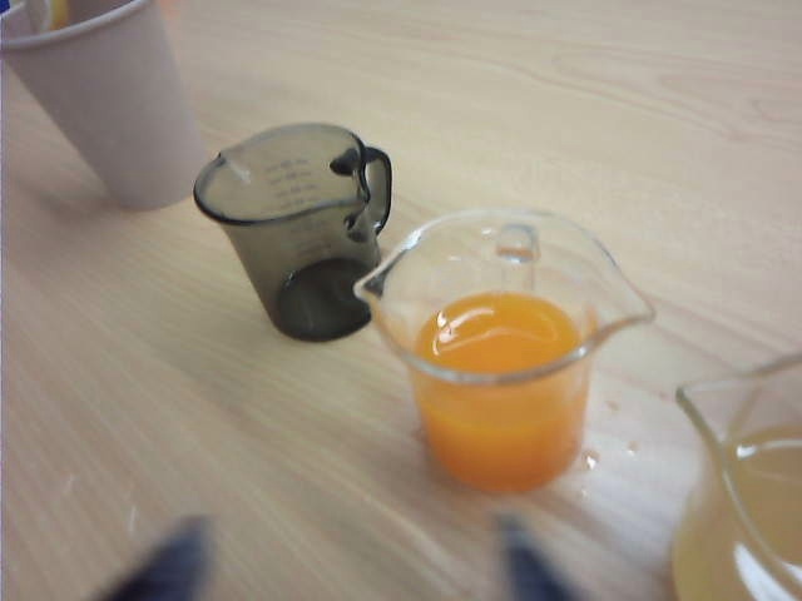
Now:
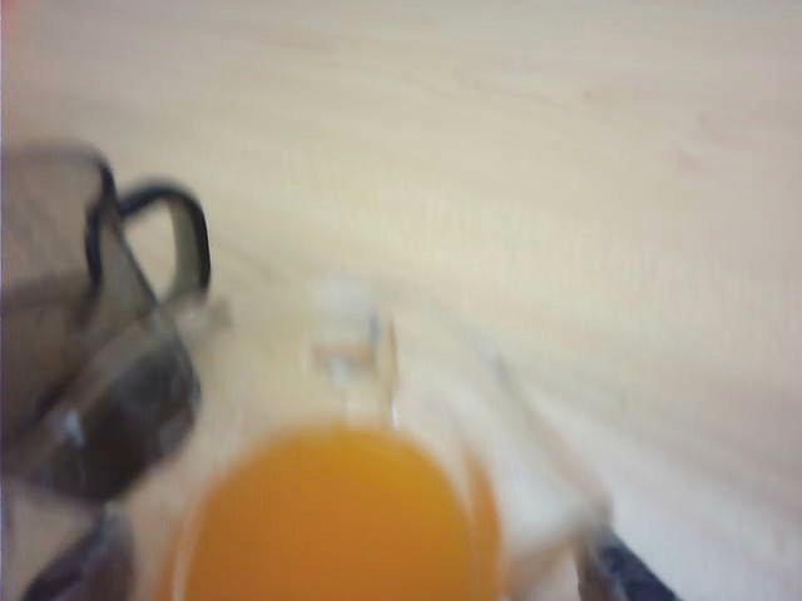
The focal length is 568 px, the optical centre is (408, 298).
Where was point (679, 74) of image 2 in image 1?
[742, 63]
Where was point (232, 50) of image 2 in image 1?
[370, 40]
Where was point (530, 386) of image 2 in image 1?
[604, 283]
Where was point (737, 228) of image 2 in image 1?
[766, 185]
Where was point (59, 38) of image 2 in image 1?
[226, 28]
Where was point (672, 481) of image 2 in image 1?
[692, 337]
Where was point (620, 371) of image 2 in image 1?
[666, 276]
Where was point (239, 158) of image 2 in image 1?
[389, 130]
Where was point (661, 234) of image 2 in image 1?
[707, 188]
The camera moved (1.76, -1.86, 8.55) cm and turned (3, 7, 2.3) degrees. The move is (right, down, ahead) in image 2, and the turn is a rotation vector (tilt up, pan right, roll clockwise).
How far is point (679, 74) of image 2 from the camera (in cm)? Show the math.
Same point in image 1: (742, 63)
Lens distortion: small
With the camera's turn undone = (742, 63) rotated by (-3, -7, -2.3) degrees = (641, 99)
Parallax in x = 641 − 679 = -38 px
Pixels from centre = 641 − 408 = 233 px
Depth = (focal length × move right − pixels from centre × move ahead) / parallax = (568 × 1.76 − 233 × 8.55) / (-38) = (999.68 − 1992.15) / (-38) = -992.47 / (-38) = 26.1 cm
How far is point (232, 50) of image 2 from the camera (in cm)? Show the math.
Same point in image 1: (370, 40)
Lens distortion: small
With the camera's turn undone = (370, 40) rotated by (-3, -7, -2.3) degrees = (291, 74)
Parallax in x = 291 − 232 = 59 px
Pixels from centre = 291 − 408 = -117 px
Depth = (focal length × move right − pixels from centre × move ahead) / parallax = (568 × 1.76 − (-117) × 8.55) / 59 = (999.68 − (-1000.35)) / 59 = 2000.03 / 59 = 33.9 cm
